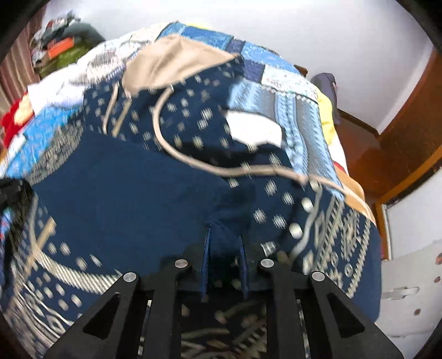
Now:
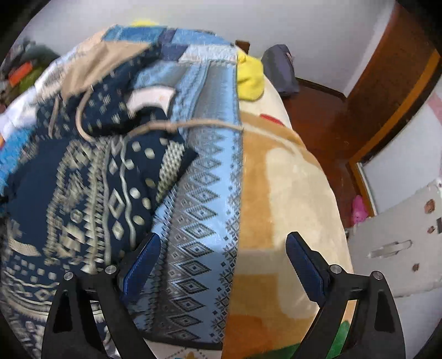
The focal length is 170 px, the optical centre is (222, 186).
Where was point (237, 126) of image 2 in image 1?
[341, 189]
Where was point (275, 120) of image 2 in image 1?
[341, 168]
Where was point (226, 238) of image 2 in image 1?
hidden
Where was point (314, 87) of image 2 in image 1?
[351, 121]
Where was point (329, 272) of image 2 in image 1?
on the gripper
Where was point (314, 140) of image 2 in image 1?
hidden
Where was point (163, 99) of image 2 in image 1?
[272, 135]
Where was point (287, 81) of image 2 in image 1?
hidden
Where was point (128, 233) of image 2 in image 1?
hidden
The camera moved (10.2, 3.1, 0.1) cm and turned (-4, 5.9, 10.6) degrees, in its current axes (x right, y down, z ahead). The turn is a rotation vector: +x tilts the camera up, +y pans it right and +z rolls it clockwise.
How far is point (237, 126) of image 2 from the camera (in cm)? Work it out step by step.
Match in image 1: (341, 189)
Lens distortion: too large to triangulate
Depth by eye ≈ 16.9 cm
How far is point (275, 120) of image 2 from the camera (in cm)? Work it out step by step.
Match in image 1: (341, 168)
Lens distortion: too large to triangulate
Depth by eye ≈ 30.3 cm
